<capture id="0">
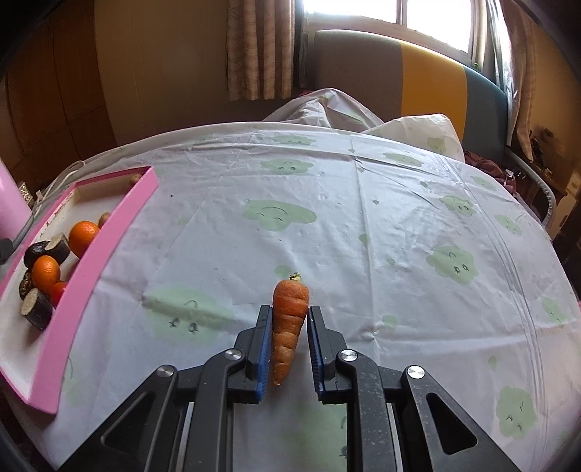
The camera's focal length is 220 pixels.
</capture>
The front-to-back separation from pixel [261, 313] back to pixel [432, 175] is 16.8 cm.
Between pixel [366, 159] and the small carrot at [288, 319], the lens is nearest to the small carrot at [288, 319].
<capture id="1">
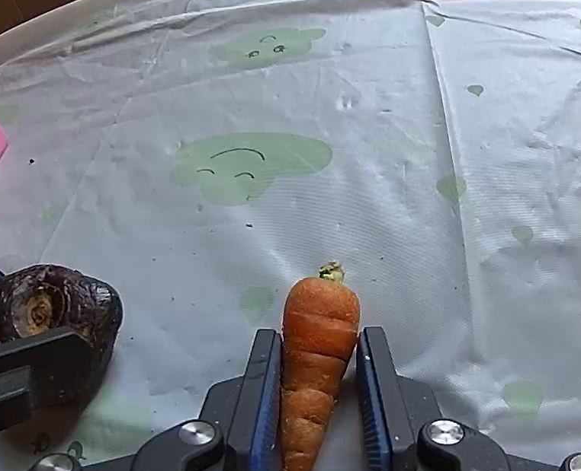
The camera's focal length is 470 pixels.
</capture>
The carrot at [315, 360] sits 11.3 cm from the camera.
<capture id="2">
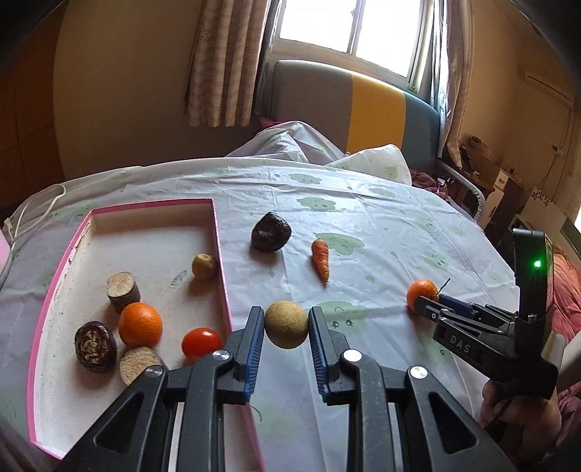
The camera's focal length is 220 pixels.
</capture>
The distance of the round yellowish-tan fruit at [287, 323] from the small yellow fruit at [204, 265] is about 12.1 cm.
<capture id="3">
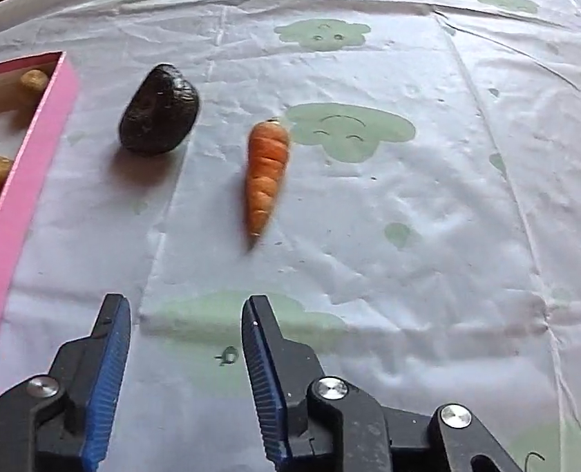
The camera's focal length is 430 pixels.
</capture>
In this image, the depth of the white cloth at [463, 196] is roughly 19.2 cm.
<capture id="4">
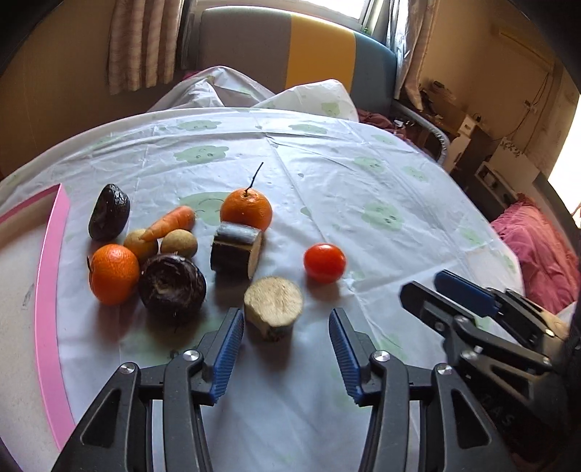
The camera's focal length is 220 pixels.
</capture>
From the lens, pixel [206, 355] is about 7.7 cm away.
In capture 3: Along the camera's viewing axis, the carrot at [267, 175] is 18.6 cm out.
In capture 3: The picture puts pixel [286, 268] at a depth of 17.2 cm.
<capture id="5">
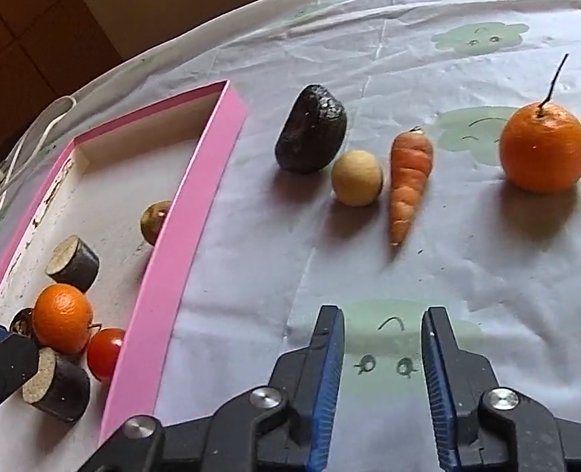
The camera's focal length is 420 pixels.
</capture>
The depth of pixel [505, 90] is 20.0 cm.
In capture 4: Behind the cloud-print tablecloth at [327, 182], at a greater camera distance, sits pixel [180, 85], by 22.7 cm.
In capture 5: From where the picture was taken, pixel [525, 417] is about 6.5 cm away.
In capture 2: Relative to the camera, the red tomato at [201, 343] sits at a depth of 14.3 cm.
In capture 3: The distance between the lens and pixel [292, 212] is 18.8 cm.
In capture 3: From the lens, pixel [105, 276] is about 16.8 cm away.
